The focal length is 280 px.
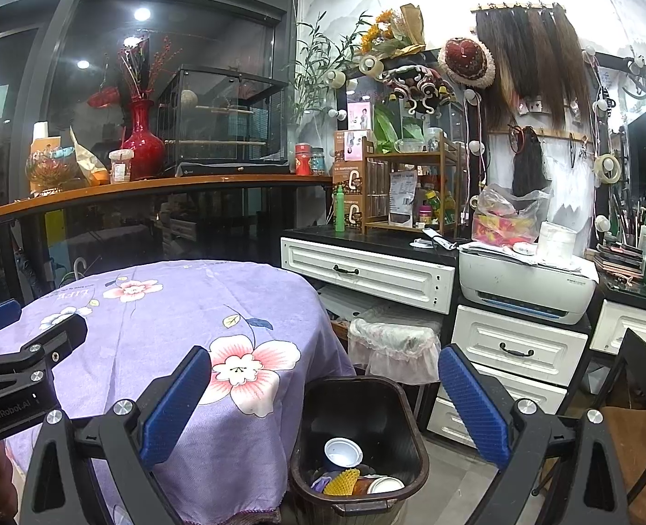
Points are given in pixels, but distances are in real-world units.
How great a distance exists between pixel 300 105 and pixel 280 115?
0.134 meters

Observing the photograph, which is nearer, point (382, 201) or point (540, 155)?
point (540, 155)

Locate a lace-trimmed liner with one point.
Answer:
(393, 342)

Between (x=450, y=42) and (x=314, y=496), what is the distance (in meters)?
1.315

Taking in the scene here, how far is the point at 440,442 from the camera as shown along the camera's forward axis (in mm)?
882

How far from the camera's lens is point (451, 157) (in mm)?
930

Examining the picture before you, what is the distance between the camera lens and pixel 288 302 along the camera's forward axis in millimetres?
541

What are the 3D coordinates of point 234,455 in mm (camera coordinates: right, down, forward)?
(-96, 207, 243)

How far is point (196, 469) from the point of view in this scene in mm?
209

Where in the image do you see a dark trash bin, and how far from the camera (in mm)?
(398,412), 489 mm

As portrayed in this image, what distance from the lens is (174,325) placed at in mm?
433

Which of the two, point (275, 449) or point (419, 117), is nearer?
point (275, 449)

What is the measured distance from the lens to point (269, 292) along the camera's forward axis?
0.596m

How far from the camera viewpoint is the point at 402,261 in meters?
0.875

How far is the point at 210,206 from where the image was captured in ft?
7.518

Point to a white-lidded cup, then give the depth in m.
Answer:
(343,452), 0.557 m

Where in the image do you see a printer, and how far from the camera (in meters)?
(527, 287), 0.583 meters

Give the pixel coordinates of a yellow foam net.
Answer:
(341, 483)

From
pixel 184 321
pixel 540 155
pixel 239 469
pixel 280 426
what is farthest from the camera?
pixel 540 155

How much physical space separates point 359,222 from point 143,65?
1.282 metres

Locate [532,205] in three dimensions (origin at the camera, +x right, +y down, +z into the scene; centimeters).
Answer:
(66.4, -18.3, 71.0)

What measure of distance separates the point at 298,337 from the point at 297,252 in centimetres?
82.1

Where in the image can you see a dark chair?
(642,421)
